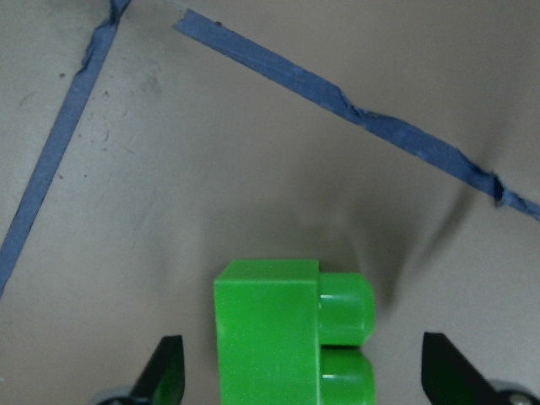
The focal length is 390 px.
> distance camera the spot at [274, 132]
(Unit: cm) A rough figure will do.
16 centimetres
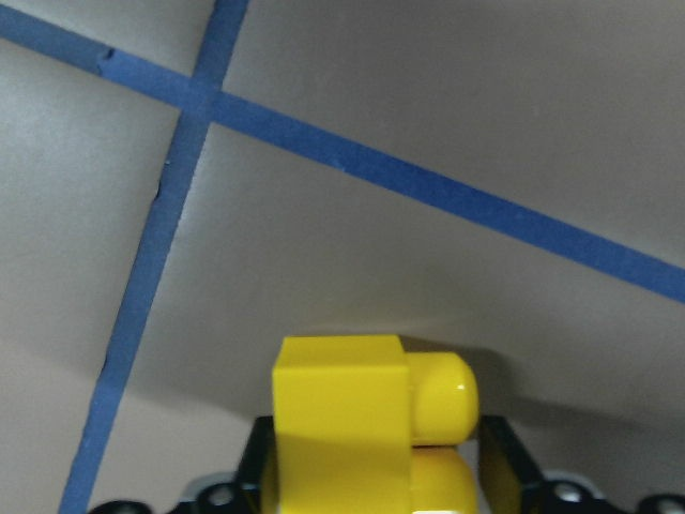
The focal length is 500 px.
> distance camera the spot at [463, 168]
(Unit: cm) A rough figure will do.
15 centimetres
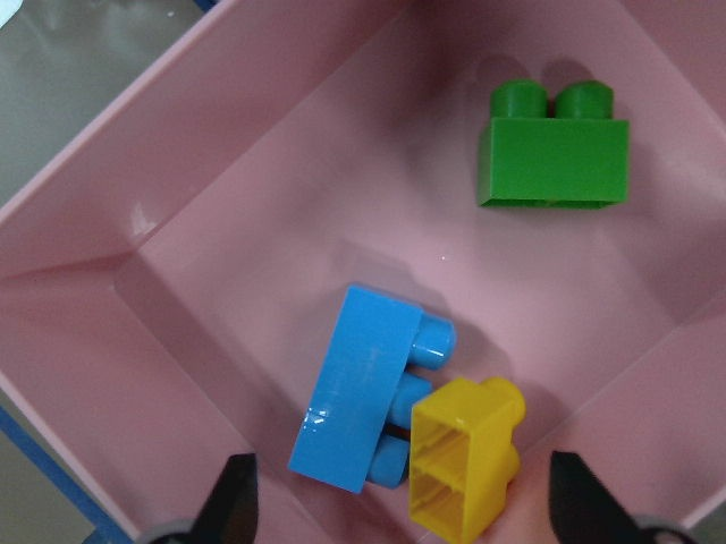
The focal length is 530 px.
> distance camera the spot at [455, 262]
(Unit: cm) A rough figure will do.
28 centimetres
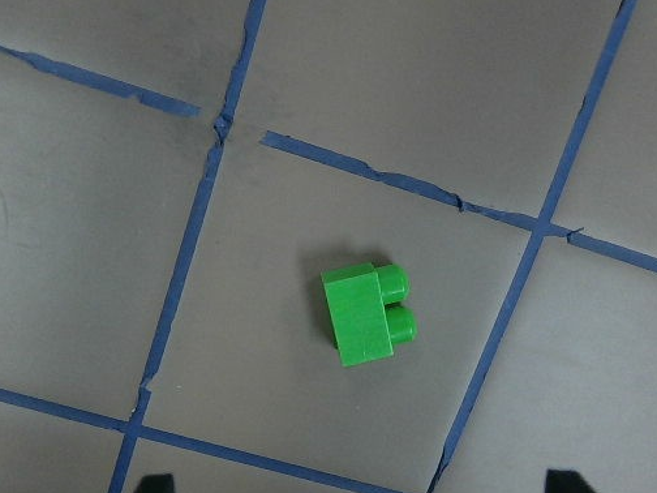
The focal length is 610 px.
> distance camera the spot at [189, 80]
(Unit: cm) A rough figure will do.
41 centimetres
